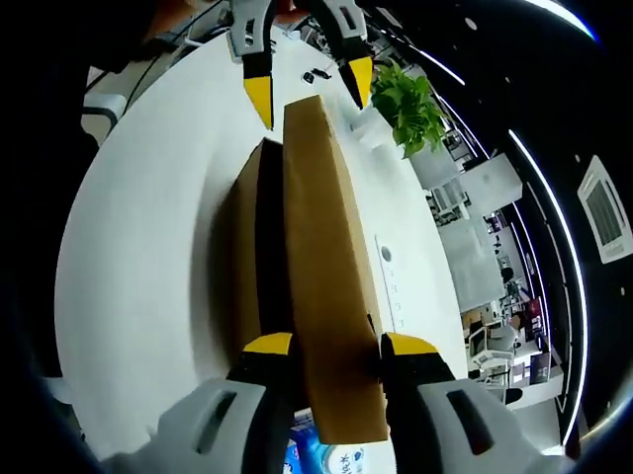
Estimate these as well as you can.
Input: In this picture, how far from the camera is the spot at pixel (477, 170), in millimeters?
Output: The depth is 4481 mm.
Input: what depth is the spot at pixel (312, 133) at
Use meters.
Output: The spot at pixel (312, 133) sits about 0.161 m away.
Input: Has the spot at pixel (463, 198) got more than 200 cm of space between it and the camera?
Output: Yes
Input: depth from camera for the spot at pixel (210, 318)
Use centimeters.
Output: It's roughly 19.2 cm from the lens.
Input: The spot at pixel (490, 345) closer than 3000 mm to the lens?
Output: Yes
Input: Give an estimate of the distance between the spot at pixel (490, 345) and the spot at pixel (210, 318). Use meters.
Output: Roughly 2.717 m.
